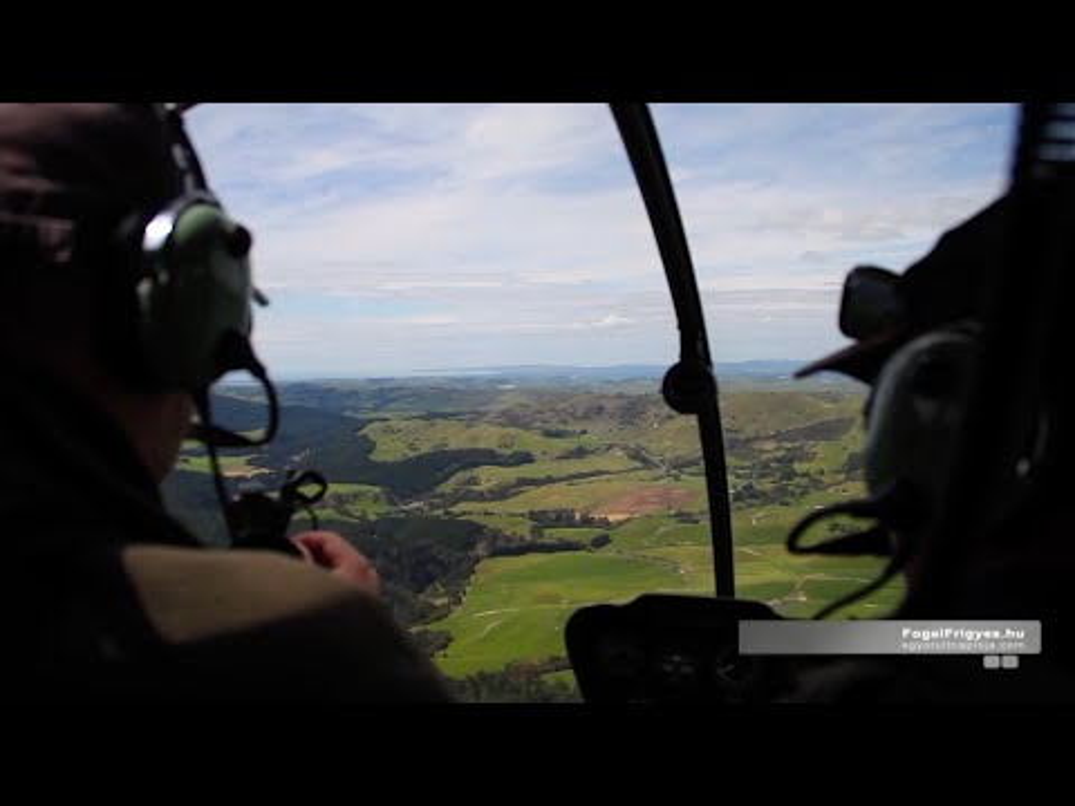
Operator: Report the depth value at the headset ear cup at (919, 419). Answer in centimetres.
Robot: 64.2
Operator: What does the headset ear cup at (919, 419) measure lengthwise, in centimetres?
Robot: 10.5
